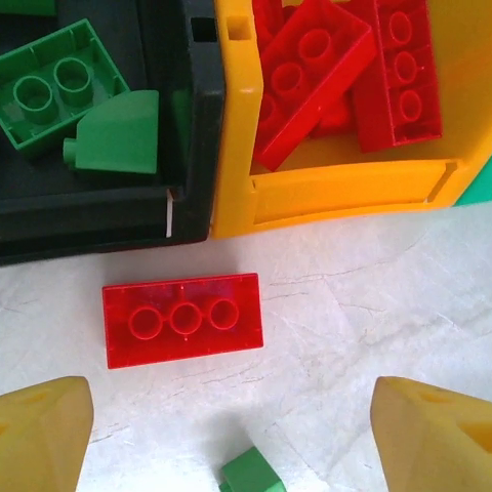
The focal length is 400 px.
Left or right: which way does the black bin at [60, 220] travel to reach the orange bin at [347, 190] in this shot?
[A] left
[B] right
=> [B] right
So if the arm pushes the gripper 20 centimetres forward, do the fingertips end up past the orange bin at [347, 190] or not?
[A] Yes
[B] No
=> [A] Yes
